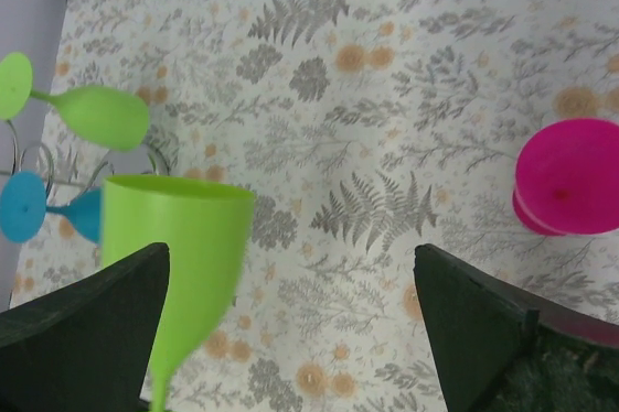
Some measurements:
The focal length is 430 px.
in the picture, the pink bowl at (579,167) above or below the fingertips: Above
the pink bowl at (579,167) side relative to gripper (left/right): Right
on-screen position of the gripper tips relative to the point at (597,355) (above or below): Above
